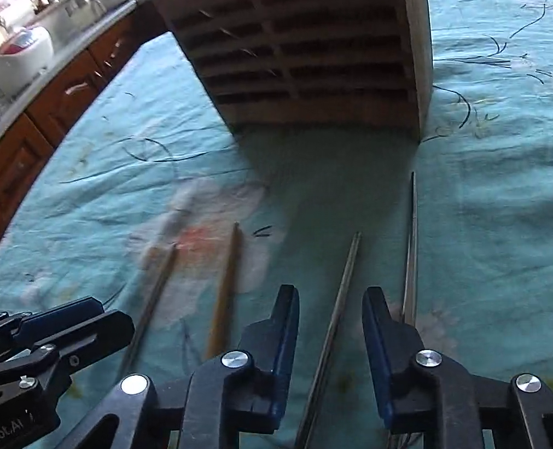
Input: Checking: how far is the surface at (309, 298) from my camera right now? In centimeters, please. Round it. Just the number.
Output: 14
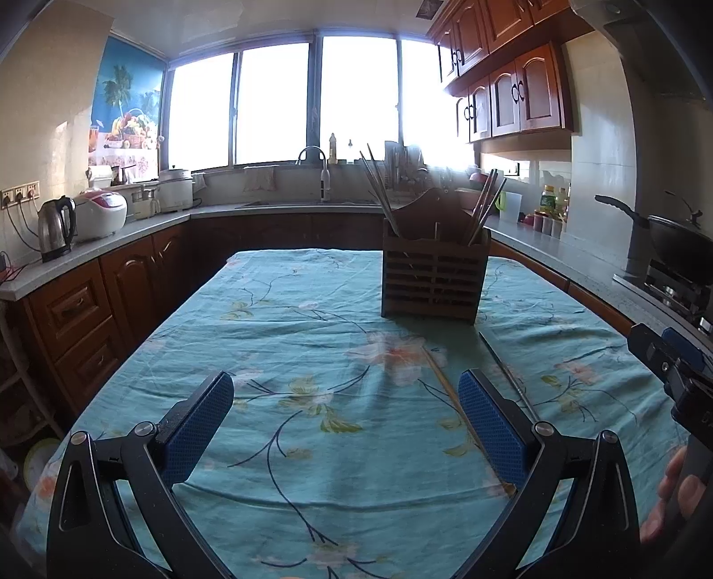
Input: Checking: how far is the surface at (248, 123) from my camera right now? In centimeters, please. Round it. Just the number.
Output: 179
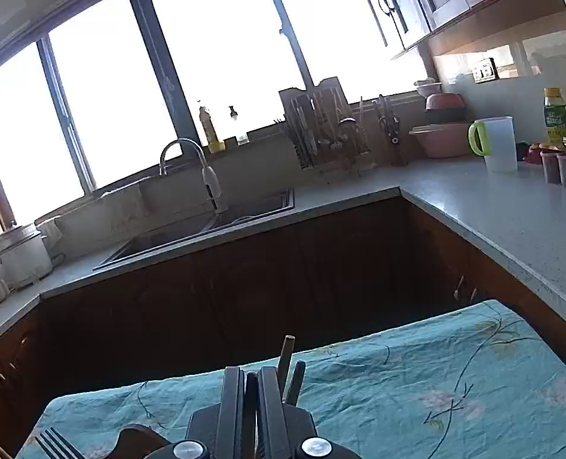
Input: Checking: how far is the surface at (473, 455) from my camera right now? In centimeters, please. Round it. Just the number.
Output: 26
